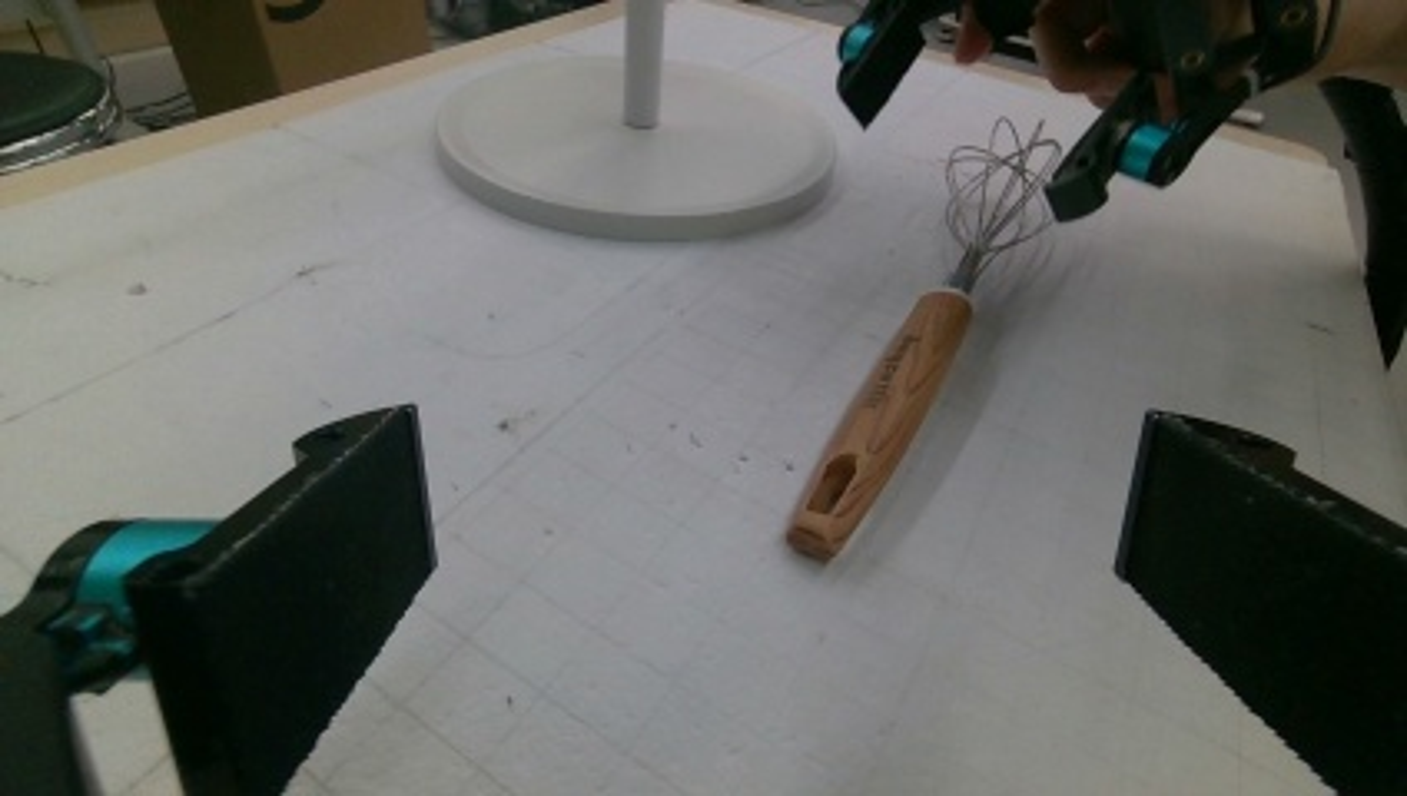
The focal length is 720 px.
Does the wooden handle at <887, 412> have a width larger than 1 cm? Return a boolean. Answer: true
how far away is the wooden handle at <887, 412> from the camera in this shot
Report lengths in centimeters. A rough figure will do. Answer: 22 cm
